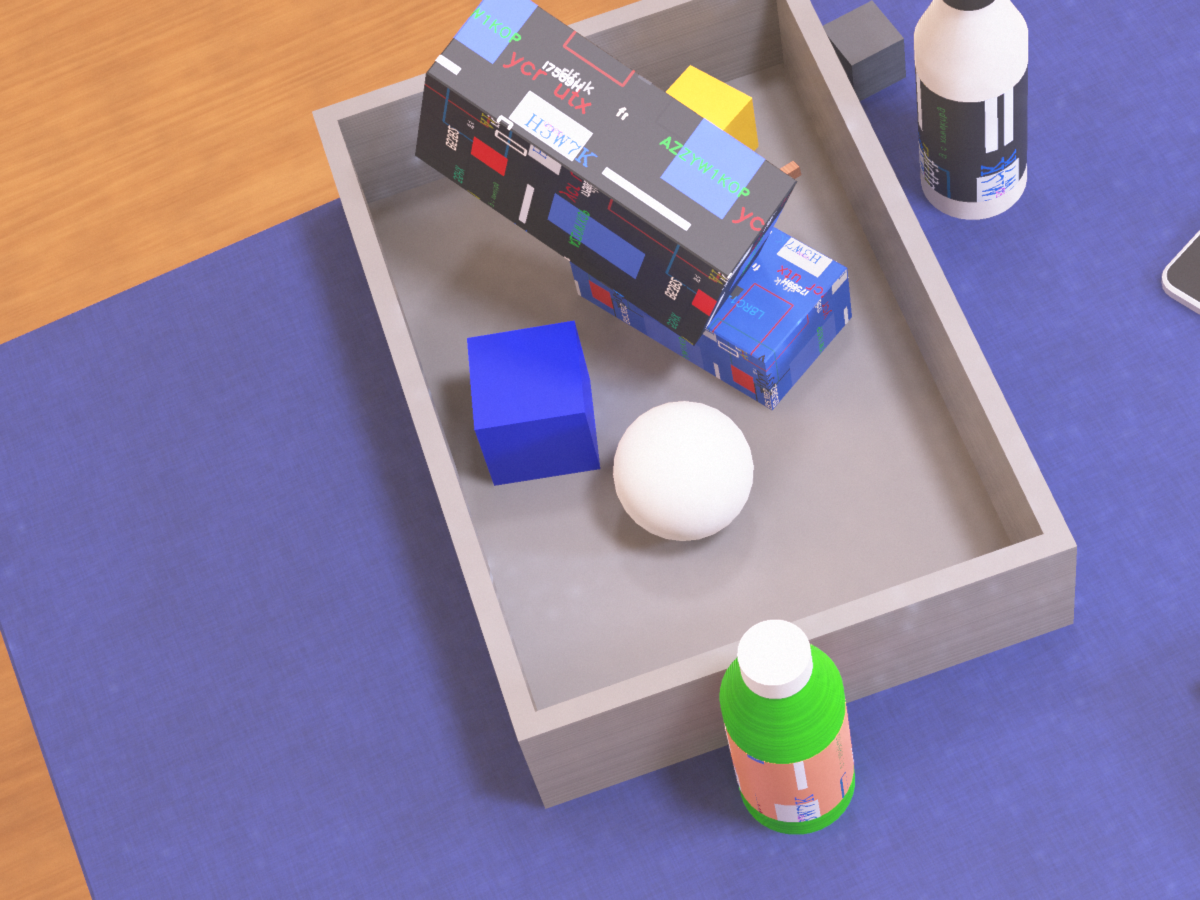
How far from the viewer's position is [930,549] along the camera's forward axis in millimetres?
1191

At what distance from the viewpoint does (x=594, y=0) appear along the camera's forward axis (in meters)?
2.28

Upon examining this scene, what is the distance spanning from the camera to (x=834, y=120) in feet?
4.16

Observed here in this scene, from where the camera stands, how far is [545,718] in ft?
3.59

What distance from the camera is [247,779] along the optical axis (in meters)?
1.18

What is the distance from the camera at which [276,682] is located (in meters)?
1.21

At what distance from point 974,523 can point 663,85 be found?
30.9 cm

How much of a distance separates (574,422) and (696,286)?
9.5 centimetres

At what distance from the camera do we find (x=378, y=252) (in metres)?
1.24

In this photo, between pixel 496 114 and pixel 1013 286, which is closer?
pixel 496 114

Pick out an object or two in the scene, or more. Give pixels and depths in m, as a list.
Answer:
- box [598, 163]: 1.134 m
- bottle [788, 730]: 1.046 m

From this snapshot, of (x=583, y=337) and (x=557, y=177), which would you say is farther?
(x=583, y=337)

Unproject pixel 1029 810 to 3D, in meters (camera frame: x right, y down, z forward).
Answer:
(0.192, 0.161, 1.120)

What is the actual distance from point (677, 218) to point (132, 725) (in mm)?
360

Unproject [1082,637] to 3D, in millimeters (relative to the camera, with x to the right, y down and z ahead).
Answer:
(224, 87, 1160)

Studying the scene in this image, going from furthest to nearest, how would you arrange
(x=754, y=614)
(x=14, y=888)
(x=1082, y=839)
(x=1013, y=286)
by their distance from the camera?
(x=14, y=888), (x=1013, y=286), (x=754, y=614), (x=1082, y=839)

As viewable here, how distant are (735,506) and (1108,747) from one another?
0.668 feet

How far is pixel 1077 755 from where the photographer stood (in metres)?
1.13
